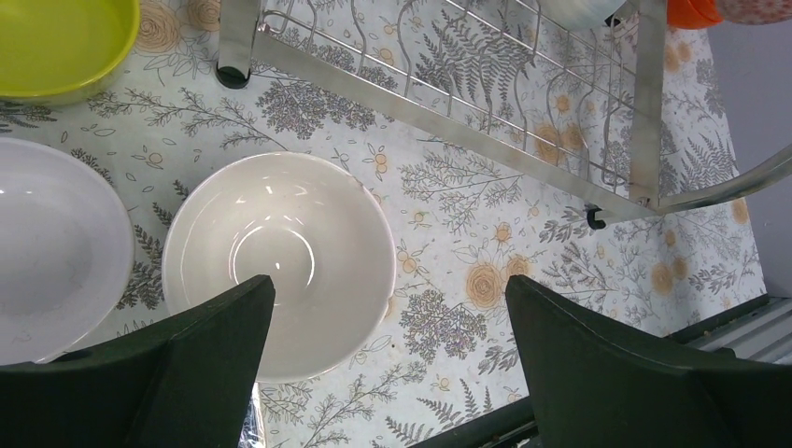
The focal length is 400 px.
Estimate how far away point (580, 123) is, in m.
0.45
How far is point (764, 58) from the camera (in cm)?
58.6
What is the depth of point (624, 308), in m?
0.44
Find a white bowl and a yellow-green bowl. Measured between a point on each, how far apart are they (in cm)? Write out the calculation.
White bowl: pixel (281, 218), depth ≈ 26.6 cm
Yellow-green bowl: pixel (67, 37), depth ≈ 24.4 cm
Gap across the image ≈ 16.7 cm
Depth gap = 26.6 - 24.4 = 2.2 cm
Total distance = √(gap across the image² + depth gap²) = √(16.7² + 2.2²) = 16.8 cm
